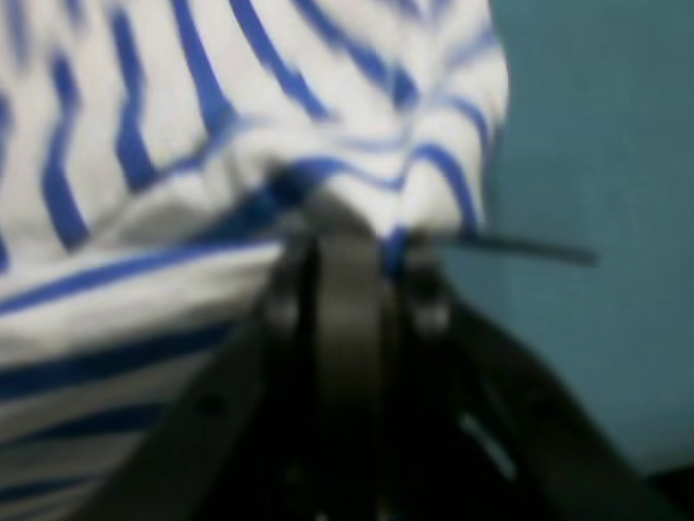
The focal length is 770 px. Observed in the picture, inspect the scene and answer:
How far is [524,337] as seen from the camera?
0.787 ft

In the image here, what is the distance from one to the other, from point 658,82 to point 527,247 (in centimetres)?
7.1

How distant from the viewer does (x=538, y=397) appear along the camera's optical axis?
8.1 centimetres

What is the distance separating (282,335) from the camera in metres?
0.093

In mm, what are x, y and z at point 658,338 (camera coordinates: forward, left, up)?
(236, -97, -25)

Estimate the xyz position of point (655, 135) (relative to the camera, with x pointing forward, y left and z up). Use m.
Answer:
(0.251, -0.100, 0.040)

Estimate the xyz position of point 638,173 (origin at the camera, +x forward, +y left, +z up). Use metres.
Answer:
(0.249, -0.094, 0.028)

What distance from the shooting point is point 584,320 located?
9.41 inches

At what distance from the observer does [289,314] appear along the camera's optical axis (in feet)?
0.316

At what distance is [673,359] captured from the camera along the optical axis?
9.22 inches

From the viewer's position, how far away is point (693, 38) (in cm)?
25.8

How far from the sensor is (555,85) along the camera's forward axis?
0.258 m

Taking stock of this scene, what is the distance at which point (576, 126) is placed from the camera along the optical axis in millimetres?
254
